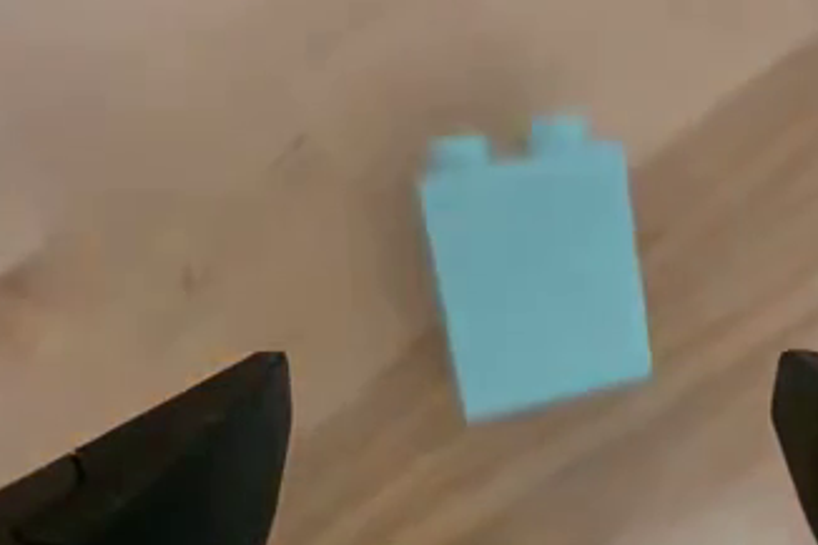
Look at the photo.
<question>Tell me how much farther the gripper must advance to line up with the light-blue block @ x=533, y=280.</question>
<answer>1.9 cm.</answer>
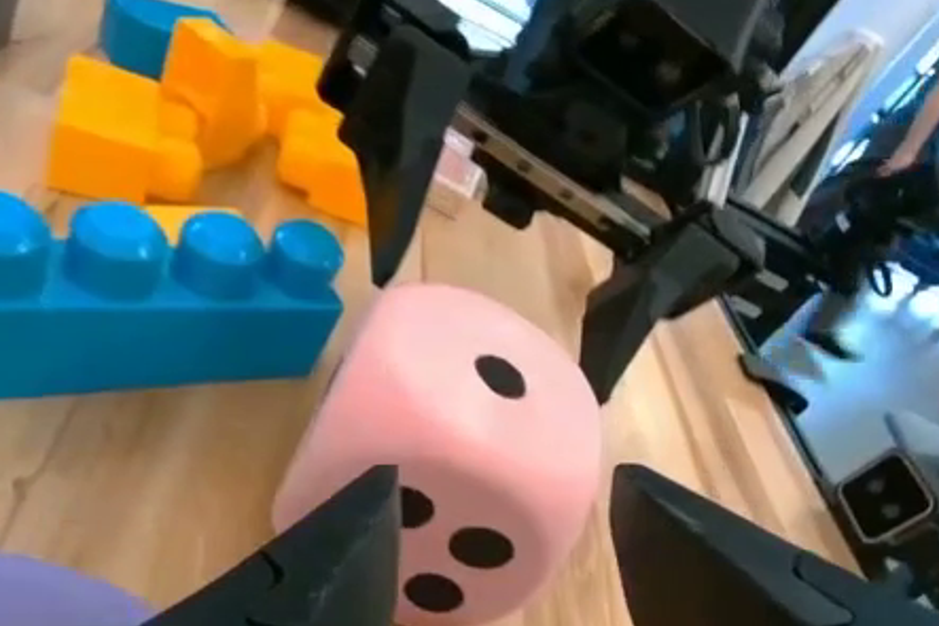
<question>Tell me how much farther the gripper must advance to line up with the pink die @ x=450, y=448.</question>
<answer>5.5 cm.</answer>
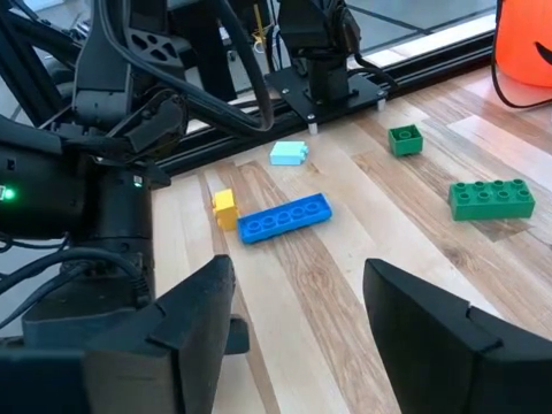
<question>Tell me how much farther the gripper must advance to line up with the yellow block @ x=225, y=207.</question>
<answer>27.3 cm.</answer>
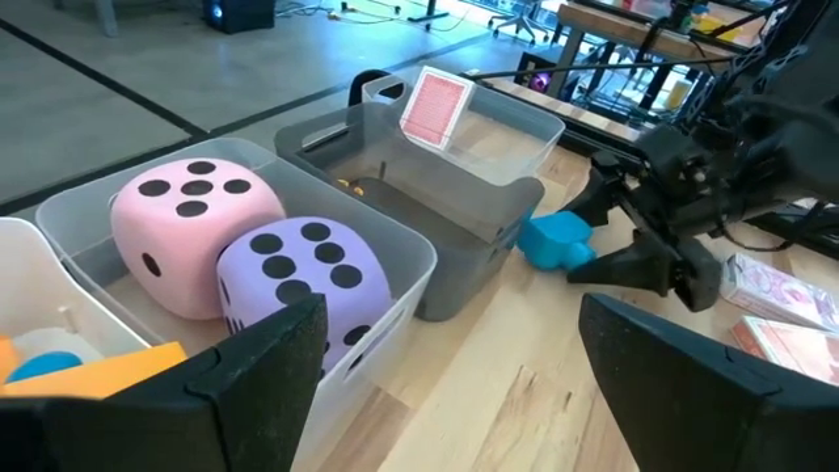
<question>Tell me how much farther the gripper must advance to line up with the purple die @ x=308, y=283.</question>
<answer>9.9 cm.</answer>
